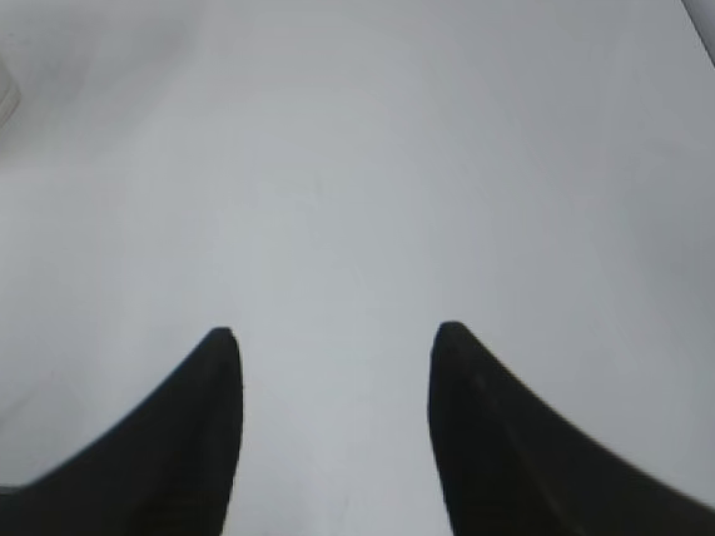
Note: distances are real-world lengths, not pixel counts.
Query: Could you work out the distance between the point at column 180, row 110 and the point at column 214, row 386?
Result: 43.4cm
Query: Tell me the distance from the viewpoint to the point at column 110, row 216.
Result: 42.4cm
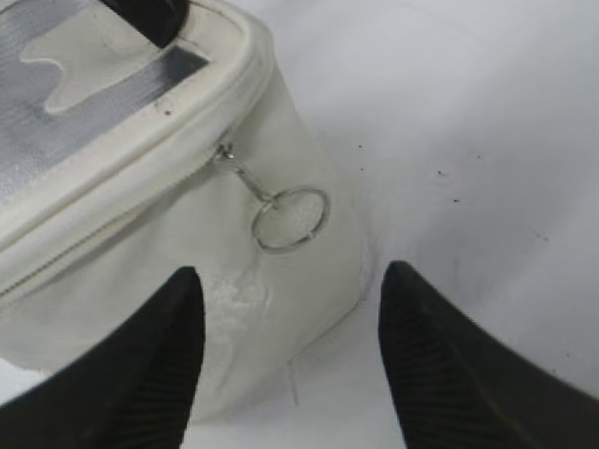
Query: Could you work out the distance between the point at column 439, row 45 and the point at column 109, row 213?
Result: 24.8cm
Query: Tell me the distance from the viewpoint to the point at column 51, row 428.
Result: 6.2cm
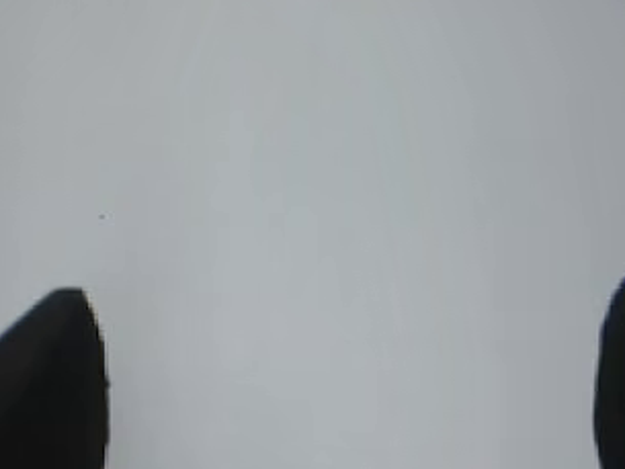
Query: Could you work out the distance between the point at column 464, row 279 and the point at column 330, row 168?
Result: 7.3cm
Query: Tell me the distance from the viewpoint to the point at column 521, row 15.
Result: 44.3cm
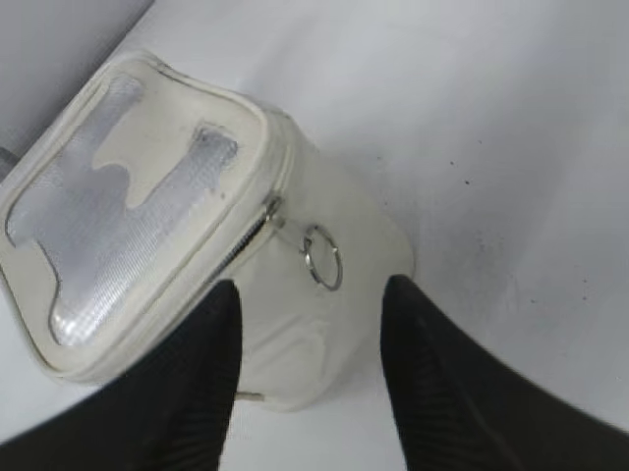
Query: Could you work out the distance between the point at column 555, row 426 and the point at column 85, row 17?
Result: 68.4cm
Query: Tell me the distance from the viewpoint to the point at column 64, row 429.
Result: 6.4cm
